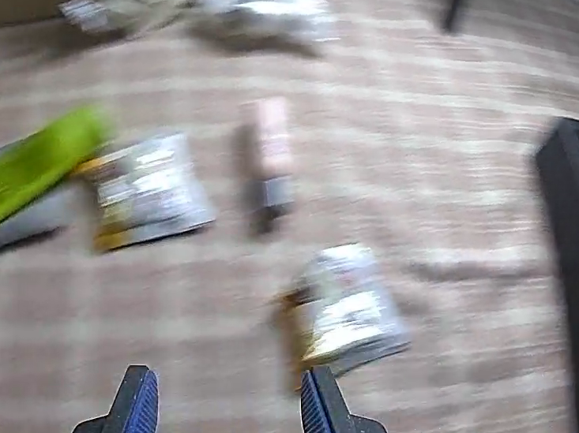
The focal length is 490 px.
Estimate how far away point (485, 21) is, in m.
0.354
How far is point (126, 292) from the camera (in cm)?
24.4
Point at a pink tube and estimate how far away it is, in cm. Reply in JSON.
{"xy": [268, 147], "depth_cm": 26.2}
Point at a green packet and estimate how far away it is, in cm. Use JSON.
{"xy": [1, 187], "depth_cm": 24.9}
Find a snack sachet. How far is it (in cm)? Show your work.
Pixel: (345, 309)
Endpoints: (313, 258), (357, 366)
Size in pixels = sqrt((357 - 313)^2 + (366 - 258)^2) = 117 px
Real size: about 5.9 cm
Depth = focal length * real size / size in pixels = 490 * 5.9 / 117 = 24.7 cm
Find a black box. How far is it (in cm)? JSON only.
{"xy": [565, 230], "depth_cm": 24.6}
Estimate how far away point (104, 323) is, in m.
0.236
